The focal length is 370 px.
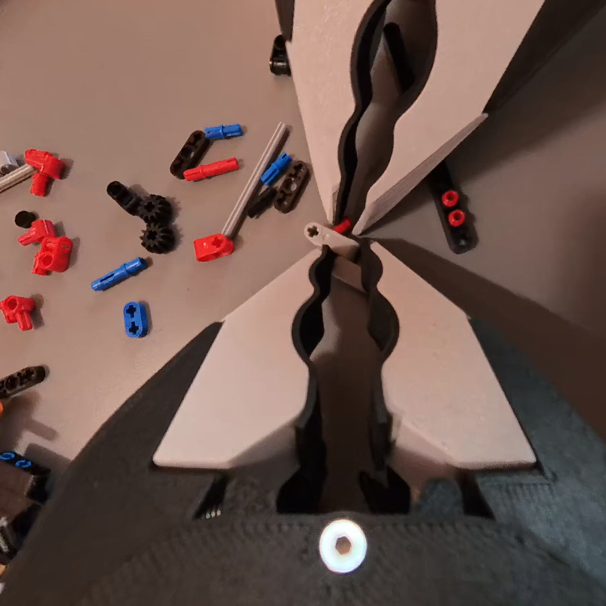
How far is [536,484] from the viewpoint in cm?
5.7

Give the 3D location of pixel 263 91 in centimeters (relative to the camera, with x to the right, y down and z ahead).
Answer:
(-1.7, -9.7, 16.9)

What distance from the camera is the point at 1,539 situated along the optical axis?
14.3cm

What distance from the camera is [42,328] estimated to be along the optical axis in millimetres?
180

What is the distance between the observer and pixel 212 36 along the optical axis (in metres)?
0.179

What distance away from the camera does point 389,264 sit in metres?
0.114

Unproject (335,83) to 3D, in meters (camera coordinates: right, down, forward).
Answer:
(0.011, -0.065, 0.107)

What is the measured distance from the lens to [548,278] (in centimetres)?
13.3

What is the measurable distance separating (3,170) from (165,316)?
0.107 metres

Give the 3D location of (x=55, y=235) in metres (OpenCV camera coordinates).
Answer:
(-0.110, -0.032, 0.183)

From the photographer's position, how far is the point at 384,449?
73 millimetres

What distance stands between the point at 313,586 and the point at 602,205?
159 millimetres

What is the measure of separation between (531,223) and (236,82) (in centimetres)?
14.4

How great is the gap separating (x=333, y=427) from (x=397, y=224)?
84mm

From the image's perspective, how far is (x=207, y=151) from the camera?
0.565 feet

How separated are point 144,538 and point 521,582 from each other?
51 millimetres

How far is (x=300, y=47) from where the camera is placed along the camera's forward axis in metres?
0.104
